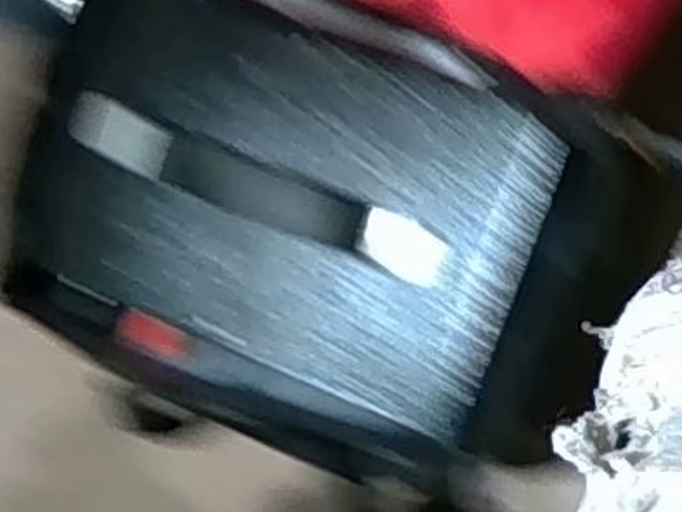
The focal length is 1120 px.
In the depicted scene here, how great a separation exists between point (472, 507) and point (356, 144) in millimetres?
254

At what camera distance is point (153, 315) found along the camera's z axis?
628mm

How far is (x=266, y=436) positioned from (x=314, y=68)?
186 millimetres

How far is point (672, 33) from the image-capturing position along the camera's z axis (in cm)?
66.5

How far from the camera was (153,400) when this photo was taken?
2.192 ft

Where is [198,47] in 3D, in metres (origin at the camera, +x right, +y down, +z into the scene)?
(-0.067, -0.105, 0.624)

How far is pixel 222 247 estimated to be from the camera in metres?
0.609

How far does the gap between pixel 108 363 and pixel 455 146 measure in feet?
0.726

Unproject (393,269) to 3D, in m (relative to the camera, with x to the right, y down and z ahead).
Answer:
(0.027, 0.007, 0.565)

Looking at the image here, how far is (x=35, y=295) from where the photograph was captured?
2.151 feet

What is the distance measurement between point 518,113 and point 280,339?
0.166 m

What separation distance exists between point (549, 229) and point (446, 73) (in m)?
0.094

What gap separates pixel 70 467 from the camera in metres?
0.827

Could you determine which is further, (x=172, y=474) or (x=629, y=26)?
(x=172, y=474)

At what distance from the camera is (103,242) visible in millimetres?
641

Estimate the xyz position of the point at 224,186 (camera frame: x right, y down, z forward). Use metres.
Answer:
(-0.054, -0.034, 0.609)

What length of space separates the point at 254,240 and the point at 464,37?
147mm

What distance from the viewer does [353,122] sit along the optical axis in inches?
22.80

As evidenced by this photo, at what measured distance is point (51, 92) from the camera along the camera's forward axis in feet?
2.154

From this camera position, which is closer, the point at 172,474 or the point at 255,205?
the point at 255,205
